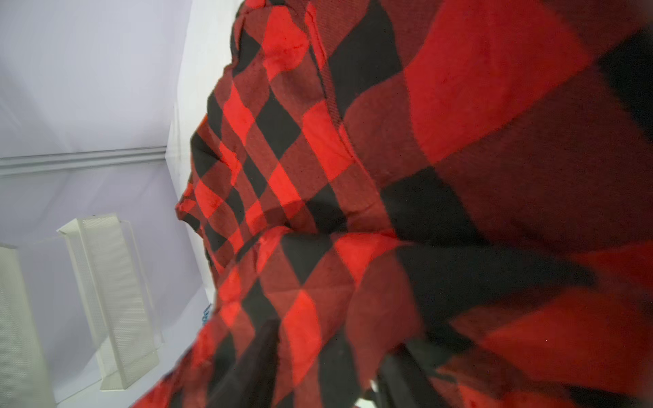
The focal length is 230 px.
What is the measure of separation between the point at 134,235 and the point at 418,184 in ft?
2.453

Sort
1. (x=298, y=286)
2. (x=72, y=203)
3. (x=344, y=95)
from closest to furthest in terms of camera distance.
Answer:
(x=344, y=95), (x=298, y=286), (x=72, y=203)

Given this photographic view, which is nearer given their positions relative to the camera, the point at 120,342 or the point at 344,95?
the point at 344,95

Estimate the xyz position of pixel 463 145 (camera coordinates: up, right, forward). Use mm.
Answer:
(15, 44, 71)

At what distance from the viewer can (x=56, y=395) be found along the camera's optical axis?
46.8cm

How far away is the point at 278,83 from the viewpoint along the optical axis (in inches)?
6.19

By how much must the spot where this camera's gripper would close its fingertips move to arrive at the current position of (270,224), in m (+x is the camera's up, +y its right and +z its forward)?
(0.023, -0.056, 0.154)

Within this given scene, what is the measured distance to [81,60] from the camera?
0.342 m

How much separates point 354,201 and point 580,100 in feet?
0.335

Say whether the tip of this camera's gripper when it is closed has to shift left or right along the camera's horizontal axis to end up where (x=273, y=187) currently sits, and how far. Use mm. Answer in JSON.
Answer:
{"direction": "left", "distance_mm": 46}

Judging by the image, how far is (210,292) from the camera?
613 millimetres

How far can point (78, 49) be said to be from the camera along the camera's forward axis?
32.5cm

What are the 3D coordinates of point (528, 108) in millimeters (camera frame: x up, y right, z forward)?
(22, 53, 59)

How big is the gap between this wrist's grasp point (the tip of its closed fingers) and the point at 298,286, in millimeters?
47

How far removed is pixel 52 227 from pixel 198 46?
0.558m

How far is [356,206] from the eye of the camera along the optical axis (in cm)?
14.4

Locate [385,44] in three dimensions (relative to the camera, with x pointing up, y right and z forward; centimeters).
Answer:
(6.1, 2.7, 9.7)

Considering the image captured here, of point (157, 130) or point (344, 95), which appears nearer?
point (344, 95)

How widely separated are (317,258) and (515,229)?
93 millimetres

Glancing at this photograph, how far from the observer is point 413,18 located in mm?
85

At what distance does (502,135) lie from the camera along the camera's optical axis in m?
0.064

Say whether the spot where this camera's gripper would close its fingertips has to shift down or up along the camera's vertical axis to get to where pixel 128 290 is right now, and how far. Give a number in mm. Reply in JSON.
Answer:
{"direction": "down", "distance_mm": 129}

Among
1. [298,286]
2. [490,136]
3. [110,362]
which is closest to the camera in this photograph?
[490,136]

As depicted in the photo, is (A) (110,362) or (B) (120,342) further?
(A) (110,362)

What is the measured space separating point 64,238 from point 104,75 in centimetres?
38.5

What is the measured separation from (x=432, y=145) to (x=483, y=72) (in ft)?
0.075

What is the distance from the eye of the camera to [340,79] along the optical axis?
0.400 ft
